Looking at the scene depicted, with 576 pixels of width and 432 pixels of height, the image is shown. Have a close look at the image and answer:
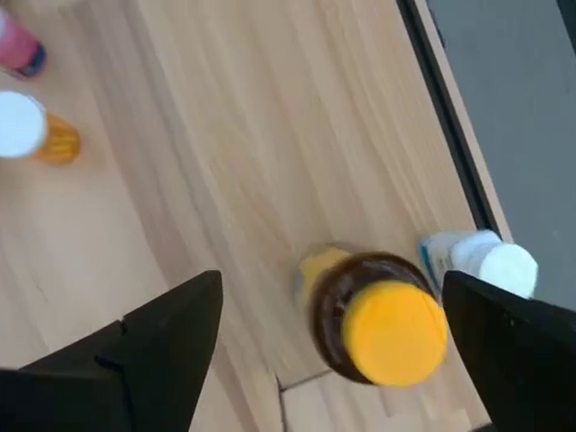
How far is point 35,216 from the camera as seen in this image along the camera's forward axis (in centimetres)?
33.5

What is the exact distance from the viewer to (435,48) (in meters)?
0.338

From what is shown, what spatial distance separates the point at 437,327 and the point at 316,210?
152 millimetres

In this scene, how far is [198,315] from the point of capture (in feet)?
0.286

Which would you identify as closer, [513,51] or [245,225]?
[245,225]

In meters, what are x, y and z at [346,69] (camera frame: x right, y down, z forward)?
(0.047, -0.117, 0.310)

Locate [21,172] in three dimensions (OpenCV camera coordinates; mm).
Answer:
(-225, -37, 335)

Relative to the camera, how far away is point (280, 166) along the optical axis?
0.306 meters

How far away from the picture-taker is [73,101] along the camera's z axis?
1.111 feet

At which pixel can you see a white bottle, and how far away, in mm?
[484, 264], 235 mm

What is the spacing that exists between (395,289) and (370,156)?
0.161 m

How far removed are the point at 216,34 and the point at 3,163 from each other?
21.0 centimetres

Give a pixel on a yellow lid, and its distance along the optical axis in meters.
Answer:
(382,323), 0.172 meters

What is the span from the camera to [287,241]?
305 mm

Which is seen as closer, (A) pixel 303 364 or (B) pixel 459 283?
(B) pixel 459 283

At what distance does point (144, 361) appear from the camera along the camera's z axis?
6.5cm

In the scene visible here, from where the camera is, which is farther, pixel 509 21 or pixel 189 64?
pixel 509 21

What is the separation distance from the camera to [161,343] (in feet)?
0.231

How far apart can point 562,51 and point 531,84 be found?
0.159 meters
